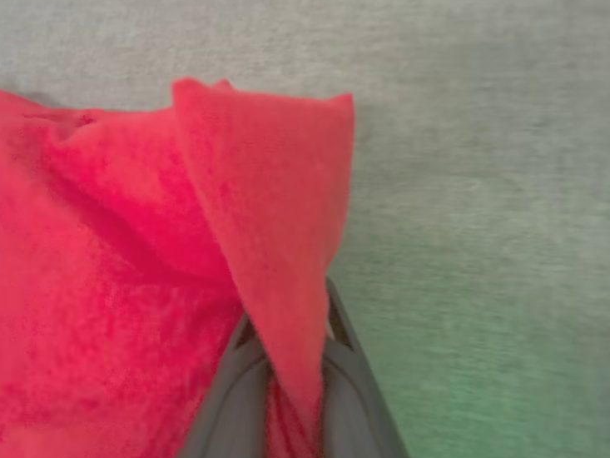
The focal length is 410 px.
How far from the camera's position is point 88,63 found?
0.567ft

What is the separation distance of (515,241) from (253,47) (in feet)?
0.38

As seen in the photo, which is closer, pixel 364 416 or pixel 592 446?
pixel 364 416

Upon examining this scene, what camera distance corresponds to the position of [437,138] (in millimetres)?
134

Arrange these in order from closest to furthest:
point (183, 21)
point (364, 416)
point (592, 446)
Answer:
point (364, 416), point (592, 446), point (183, 21)

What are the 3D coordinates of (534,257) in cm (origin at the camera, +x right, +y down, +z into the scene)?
(6.7, 0.8, 12.2)

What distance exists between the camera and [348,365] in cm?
7.4

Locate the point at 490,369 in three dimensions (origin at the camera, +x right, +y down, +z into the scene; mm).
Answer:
(53, 40, 120)

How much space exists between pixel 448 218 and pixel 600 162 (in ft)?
0.15

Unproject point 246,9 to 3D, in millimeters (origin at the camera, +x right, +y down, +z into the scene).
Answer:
(-23, -89, 161)

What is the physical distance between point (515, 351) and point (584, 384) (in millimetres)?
19

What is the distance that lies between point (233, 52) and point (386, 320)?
115 mm

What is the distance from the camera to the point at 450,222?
0.421 ft

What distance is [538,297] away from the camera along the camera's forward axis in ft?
0.40

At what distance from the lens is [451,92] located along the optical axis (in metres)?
0.14

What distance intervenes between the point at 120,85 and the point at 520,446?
0.19 m

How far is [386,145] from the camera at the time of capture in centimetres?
13.7

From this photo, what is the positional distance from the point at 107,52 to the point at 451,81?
14.3 centimetres

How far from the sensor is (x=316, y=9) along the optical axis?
0.15 meters

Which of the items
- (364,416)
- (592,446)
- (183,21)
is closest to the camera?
(364,416)

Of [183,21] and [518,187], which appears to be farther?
[183,21]

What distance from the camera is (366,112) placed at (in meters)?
0.14
